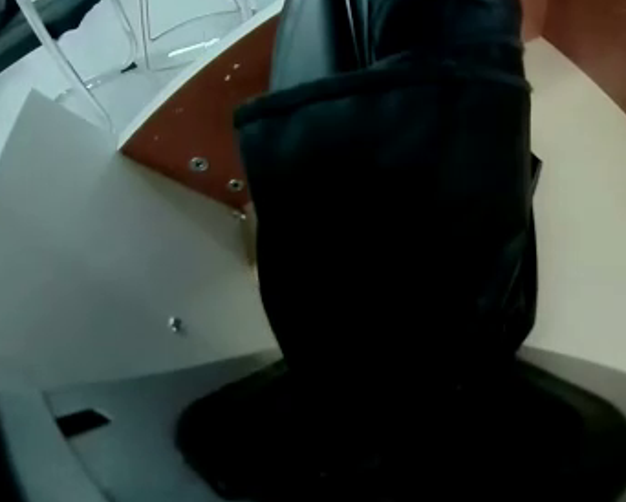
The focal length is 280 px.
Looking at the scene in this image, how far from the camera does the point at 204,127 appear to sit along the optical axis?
0.142 meters

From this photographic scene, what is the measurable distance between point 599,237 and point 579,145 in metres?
0.055

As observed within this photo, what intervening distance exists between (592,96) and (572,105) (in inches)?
0.69

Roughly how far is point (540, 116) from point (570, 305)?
0.111 metres

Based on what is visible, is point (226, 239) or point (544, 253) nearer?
point (544, 253)

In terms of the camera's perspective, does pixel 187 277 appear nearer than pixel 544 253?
No

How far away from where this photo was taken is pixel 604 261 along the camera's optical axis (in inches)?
3.46

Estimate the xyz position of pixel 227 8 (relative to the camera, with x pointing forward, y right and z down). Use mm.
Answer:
(1060, -495, -1092)

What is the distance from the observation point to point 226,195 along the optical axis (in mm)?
198

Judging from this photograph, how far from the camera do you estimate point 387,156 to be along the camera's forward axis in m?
0.056

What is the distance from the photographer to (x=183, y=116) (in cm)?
13.3

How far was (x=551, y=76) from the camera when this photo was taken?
0.349 ft

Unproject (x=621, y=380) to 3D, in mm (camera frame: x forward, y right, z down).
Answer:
(78, 141, 76)

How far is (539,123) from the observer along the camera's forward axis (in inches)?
4.35

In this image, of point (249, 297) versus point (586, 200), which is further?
point (249, 297)

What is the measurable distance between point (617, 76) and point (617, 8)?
4.2 centimetres

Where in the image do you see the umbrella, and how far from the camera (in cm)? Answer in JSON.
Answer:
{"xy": [390, 182], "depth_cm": 5.8}

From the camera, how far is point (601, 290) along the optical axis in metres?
0.088
